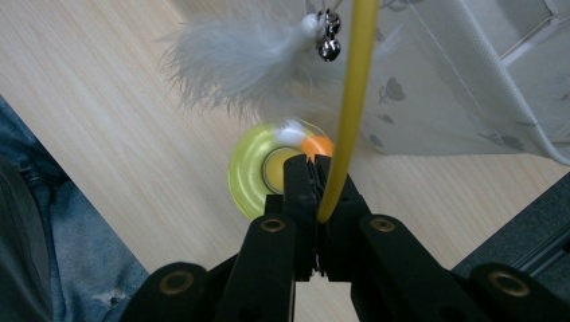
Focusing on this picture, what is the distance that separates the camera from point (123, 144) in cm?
30.8

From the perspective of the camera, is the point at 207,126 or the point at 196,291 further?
the point at 207,126

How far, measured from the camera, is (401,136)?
25.8cm

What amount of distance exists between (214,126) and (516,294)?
29.4 centimetres

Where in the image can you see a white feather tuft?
(235, 55)

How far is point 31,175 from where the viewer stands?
1.053ft

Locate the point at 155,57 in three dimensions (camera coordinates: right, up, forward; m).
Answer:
(-0.137, 0.112, 0.309)

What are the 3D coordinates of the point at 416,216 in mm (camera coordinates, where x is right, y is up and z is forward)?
(154, -64, 338)

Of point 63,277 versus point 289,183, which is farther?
point 63,277

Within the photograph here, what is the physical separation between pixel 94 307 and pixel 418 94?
388 mm

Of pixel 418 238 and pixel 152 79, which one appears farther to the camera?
pixel 418 238

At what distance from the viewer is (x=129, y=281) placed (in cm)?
32.6

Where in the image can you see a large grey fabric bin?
(471, 86)

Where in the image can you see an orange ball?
(317,145)

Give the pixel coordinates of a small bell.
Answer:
(328, 46)

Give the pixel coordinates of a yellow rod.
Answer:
[350,101]

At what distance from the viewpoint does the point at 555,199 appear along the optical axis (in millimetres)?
1045

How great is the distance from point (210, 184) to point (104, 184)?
0.111 m

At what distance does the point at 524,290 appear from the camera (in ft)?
0.179

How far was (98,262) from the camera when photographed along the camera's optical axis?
32.1cm

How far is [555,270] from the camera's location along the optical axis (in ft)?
3.454

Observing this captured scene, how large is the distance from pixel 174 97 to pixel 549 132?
1.033 ft
